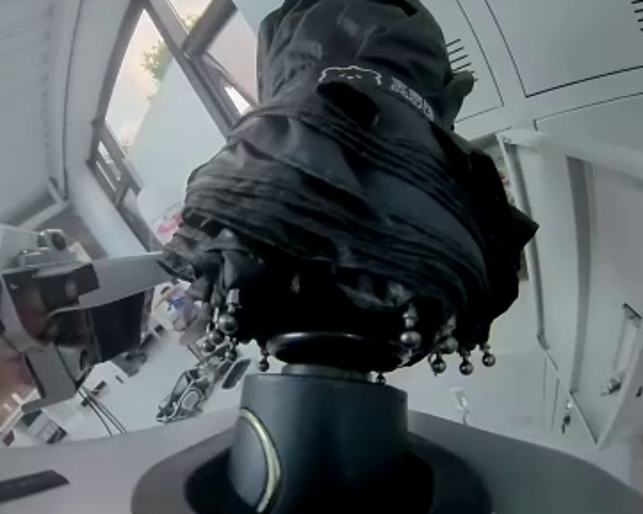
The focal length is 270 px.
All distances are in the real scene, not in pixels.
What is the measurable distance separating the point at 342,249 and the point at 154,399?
292.8 cm

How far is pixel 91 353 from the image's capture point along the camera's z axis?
199 millimetres

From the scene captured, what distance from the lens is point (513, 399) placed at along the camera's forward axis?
0.597 meters

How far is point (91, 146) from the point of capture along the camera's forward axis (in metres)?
2.505

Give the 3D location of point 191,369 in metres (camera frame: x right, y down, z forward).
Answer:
(-1.106, 0.948, 2.063)

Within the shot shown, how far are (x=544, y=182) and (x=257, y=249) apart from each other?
1.198 ft

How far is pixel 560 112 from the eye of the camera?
253 millimetres

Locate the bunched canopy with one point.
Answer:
(357, 173)

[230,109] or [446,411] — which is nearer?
[446,411]

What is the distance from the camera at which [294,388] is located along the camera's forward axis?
6.2cm

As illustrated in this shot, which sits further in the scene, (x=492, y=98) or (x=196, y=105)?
(x=196, y=105)

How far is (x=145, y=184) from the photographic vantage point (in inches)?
94.67

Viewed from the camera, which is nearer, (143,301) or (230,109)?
(143,301)

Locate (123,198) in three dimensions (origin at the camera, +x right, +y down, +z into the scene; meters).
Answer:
(-2.370, -0.708, 2.793)

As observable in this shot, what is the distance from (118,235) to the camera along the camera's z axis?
3.212 metres

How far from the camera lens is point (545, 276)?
0.375 m

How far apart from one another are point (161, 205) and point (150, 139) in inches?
46.14

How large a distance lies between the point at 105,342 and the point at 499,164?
59.4 centimetres
